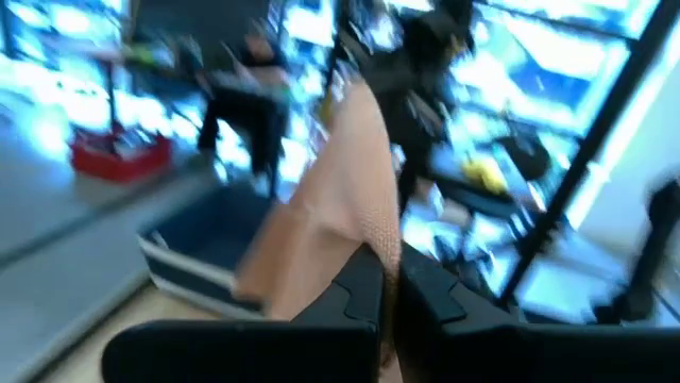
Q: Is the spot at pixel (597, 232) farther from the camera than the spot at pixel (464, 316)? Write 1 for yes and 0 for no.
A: 1
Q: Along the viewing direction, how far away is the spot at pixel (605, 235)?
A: ~284 cm.
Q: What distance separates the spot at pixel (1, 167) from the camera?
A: ~233 cm.
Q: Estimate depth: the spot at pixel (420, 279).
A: ~8 cm.
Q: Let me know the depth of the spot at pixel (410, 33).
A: ~38 cm.
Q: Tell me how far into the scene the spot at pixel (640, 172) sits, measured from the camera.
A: ~258 cm.
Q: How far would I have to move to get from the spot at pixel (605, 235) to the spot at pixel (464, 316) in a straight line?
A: ~354 cm.
